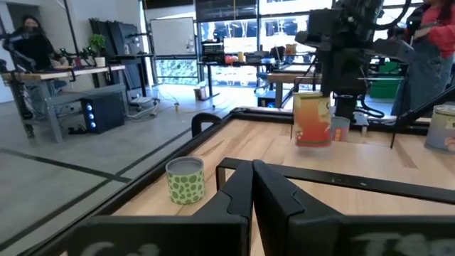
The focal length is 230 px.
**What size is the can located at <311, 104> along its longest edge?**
10.2 cm

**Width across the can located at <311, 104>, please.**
6.1 cm

